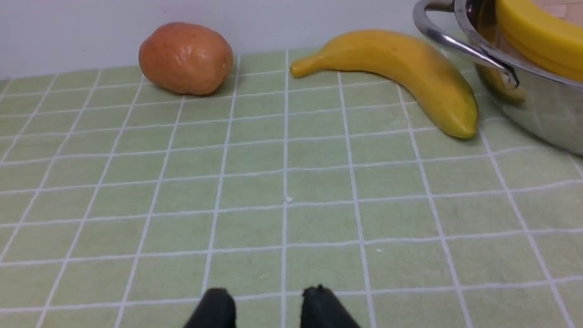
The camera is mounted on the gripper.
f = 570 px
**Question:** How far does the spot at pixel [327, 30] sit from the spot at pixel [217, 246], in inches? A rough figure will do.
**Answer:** 11 in

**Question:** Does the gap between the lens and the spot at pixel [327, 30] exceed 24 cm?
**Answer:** yes

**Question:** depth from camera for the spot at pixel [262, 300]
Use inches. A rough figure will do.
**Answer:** 12 in

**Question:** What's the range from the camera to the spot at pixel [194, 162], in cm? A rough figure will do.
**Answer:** 43 cm

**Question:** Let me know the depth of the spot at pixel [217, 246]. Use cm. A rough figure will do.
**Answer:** 35 cm

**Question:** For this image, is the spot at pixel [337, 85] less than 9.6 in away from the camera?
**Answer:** no

